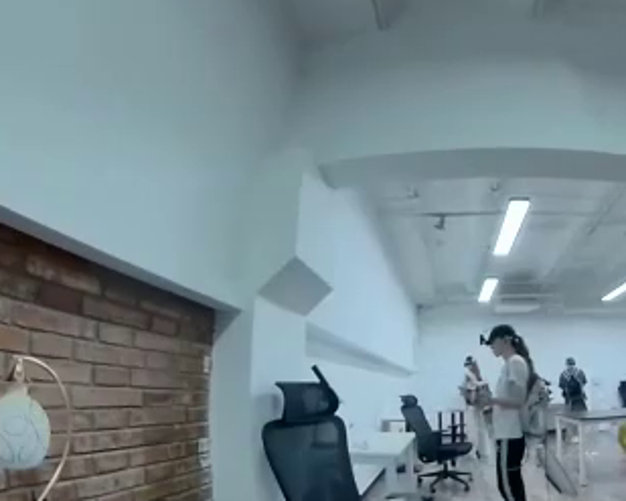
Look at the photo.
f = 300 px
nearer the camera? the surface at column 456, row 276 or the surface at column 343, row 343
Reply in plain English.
Going with the surface at column 343, row 343.

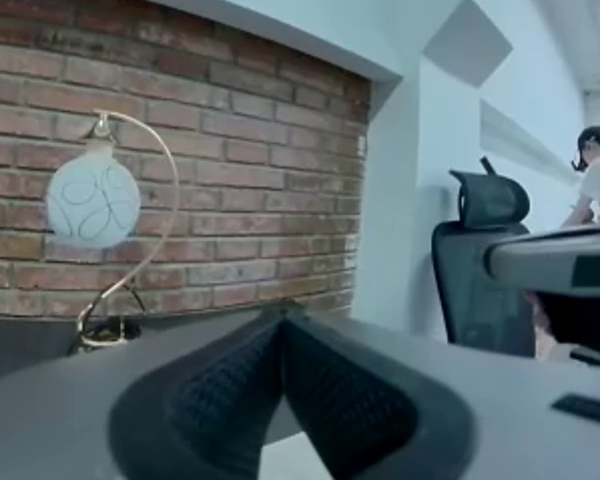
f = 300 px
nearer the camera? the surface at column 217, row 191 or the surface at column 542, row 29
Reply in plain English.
Going with the surface at column 217, row 191.

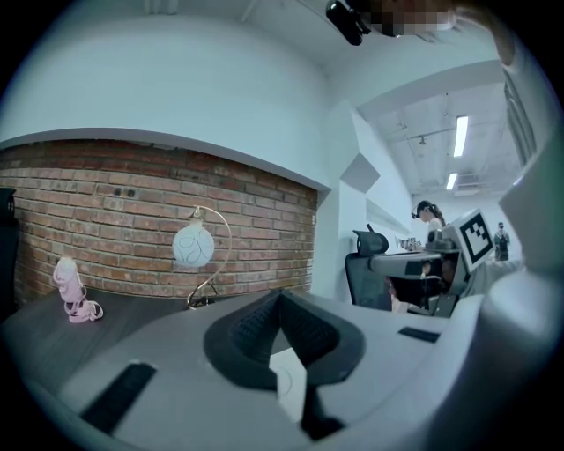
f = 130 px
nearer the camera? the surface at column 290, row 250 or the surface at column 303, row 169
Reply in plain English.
Going with the surface at column 303, row 169.

